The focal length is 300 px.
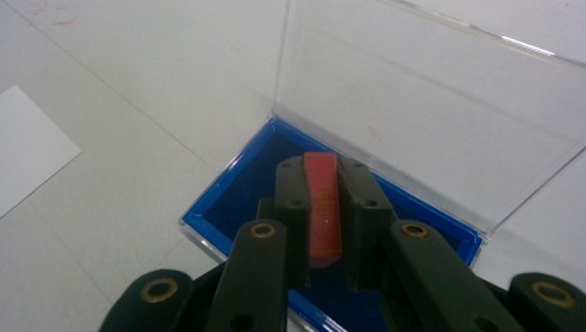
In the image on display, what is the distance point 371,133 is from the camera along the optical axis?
0.199 metres

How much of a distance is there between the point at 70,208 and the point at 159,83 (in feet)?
0.357

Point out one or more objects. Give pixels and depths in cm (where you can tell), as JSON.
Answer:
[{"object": "open box", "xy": [237, 190], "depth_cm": 17.1}, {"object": "small flat red block", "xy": [322, 208], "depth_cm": 9.4}, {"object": "clear hinged lid", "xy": [416, 103]}]

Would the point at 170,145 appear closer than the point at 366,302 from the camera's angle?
No

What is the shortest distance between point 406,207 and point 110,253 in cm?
17.0

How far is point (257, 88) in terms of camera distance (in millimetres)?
225

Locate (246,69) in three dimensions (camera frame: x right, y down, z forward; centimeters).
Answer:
(-3.6, -7.5, 23.5)

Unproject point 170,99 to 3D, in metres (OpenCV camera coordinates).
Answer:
(-0.091, -0.050, 0.227)

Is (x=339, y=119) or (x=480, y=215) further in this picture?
(x=339, y=119)

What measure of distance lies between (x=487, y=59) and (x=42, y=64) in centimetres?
35.7

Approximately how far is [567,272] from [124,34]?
35.3 centimetres

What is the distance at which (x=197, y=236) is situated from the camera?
16.2 cm

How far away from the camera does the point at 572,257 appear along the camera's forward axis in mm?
156

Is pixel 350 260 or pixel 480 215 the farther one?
pixel 480 215

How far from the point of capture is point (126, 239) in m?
0.180

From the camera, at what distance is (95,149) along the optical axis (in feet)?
0.692

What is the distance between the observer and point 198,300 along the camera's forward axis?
0.200 ft

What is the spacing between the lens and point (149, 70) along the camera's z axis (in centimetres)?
24.3
